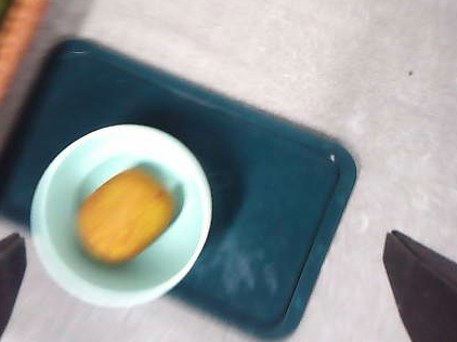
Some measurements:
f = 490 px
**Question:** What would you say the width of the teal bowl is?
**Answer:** About 12.9cm.

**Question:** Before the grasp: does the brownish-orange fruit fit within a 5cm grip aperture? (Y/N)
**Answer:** N.

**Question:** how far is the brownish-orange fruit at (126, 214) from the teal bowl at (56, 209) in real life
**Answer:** About 5.0cm.

